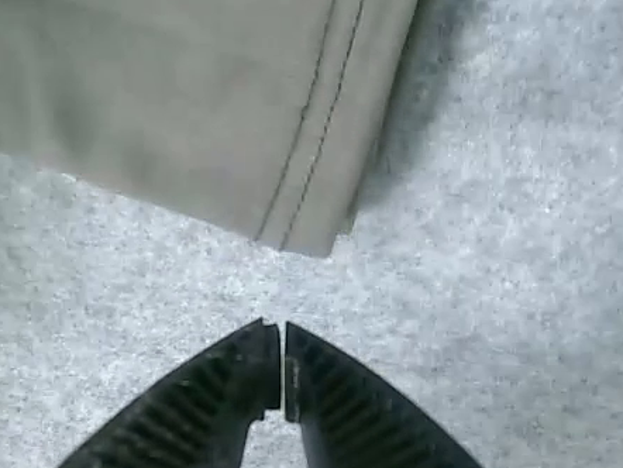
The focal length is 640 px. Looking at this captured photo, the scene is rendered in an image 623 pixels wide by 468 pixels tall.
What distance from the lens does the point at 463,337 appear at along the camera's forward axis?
0.21 meters

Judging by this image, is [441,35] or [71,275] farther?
[71,275]

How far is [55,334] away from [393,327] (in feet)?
0.39

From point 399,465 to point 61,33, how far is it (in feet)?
0.47

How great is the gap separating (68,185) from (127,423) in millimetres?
118

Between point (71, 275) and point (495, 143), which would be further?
point (71, 275)

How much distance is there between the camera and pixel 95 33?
173 millimetres

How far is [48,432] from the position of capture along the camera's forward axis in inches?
9.77

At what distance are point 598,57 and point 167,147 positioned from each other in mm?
118

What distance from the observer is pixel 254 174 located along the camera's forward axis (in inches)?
7.38

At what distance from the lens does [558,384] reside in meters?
0.22

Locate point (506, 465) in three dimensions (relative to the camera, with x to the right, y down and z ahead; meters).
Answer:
(0.074, 0.087, 0.239)

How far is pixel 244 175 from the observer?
0.615 feet

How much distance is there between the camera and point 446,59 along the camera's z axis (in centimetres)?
16.8

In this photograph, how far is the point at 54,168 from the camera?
19.0 cm

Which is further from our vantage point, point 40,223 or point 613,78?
point 40,223

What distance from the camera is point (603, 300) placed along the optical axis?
0.20m

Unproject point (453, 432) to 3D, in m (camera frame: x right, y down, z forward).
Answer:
(0.052, 0.073, 0.232)

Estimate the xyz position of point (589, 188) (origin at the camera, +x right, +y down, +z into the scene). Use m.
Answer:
(0.079, -0.013, 0.181)

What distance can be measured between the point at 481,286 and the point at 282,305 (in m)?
0.07
